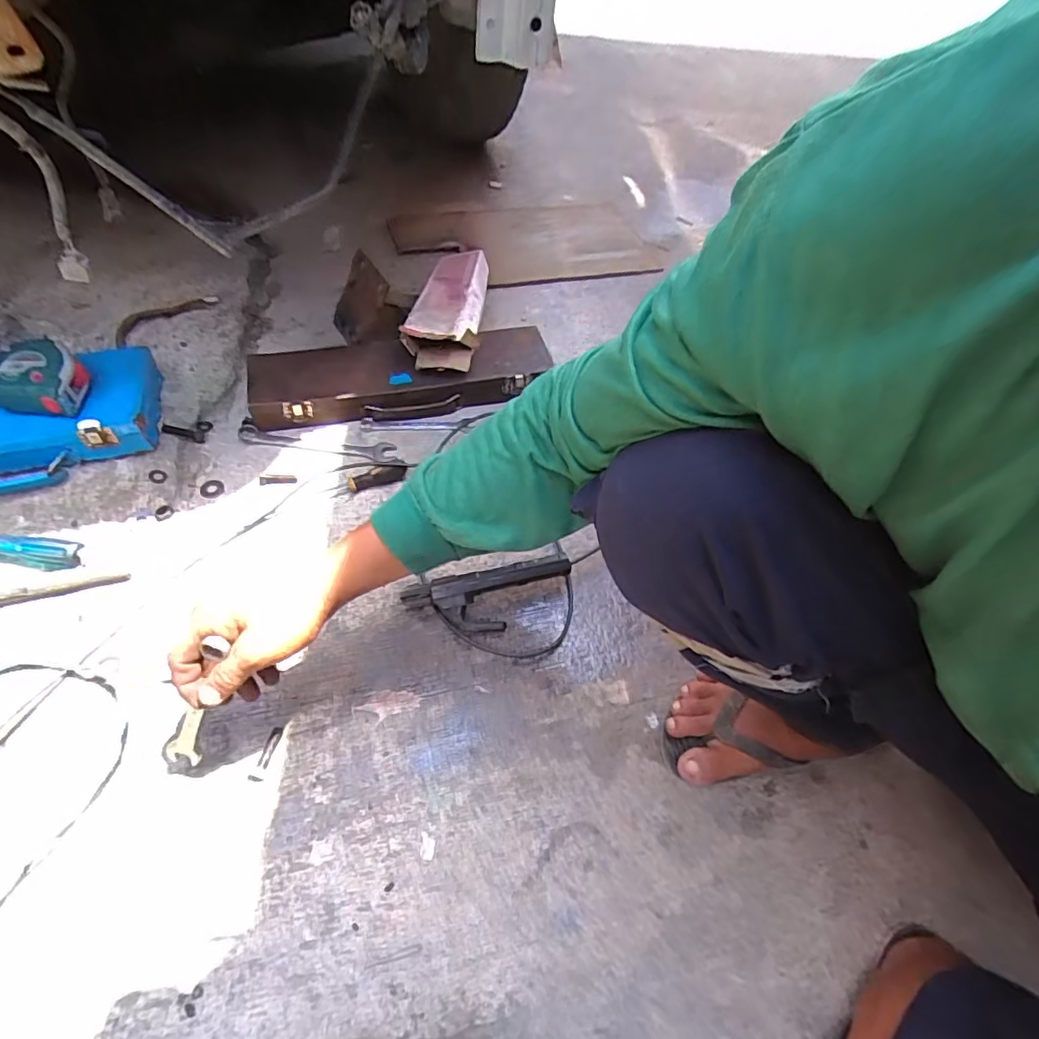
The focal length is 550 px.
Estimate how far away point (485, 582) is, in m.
0.57
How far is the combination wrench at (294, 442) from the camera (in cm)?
72.8
